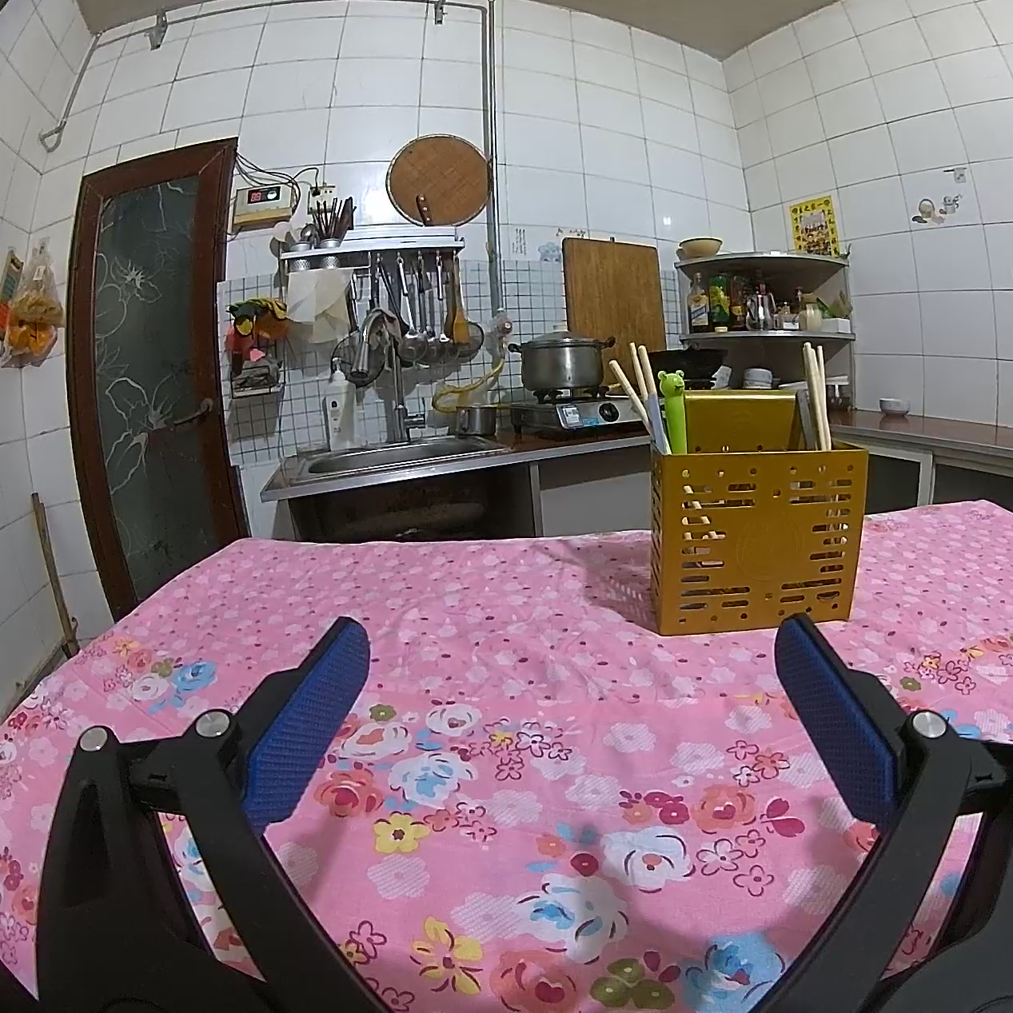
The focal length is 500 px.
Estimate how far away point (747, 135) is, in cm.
196.0
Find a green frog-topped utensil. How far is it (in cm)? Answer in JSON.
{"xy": [672, 409], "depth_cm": 36.5}
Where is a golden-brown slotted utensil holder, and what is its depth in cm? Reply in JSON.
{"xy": [757, 537], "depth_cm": 31.6}
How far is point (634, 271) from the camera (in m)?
1.830
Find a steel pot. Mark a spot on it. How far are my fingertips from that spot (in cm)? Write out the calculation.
Where the fingertips would meet: at (568, 612), depth ≈ 13.1 cm
Steel pot: at (560, 362), depth ≈ 137.9 cm
Ahead = object depth - fingertip depth = 137.9 - 13.1 = 124.8 cm
Right of the fingertips ≈ -2.3 cm
Down from the fingertips ≈ -37.8 cm
Distance = √(ahead² + right² + down²) = √(124.8² + (-2.3)² + (-37.8)²) = 130.4 cm
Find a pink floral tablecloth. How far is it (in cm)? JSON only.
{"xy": [536, 654], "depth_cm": 31.7}
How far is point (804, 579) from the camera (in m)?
0.321
